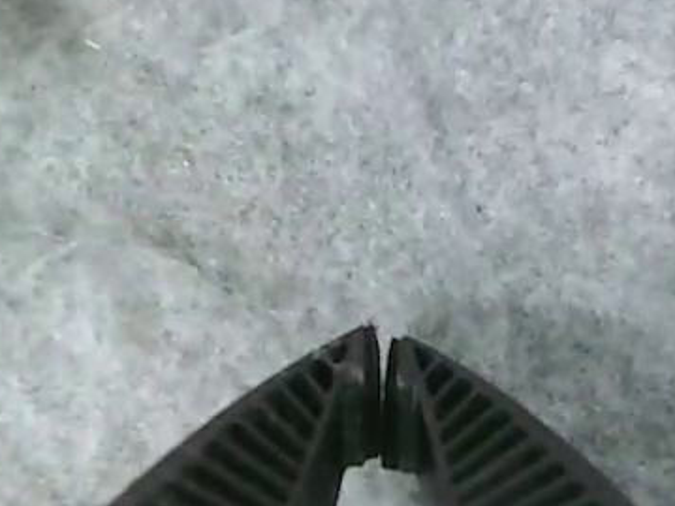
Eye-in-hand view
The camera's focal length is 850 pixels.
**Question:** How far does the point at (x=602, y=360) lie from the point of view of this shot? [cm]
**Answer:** 13.7

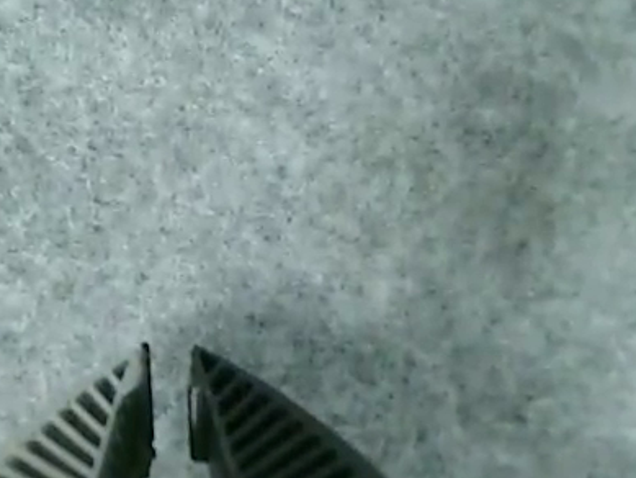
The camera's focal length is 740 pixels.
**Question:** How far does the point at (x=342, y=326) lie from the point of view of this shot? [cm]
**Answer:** 14.7

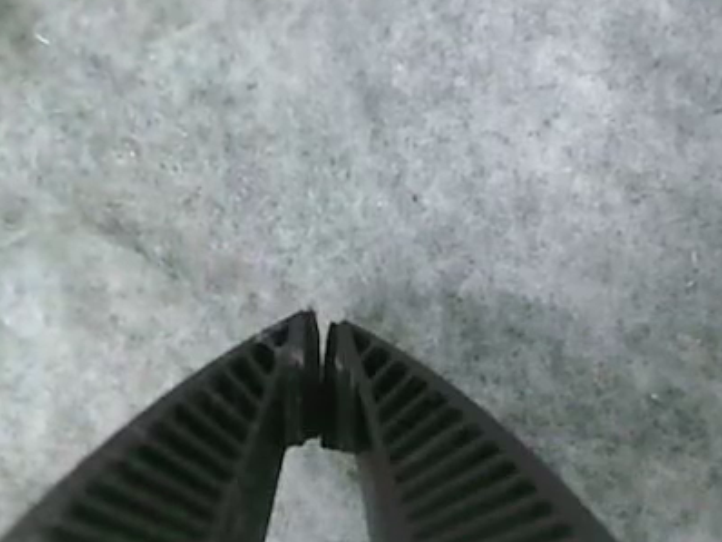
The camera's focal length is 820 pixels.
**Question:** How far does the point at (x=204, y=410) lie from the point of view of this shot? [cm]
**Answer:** 10.8

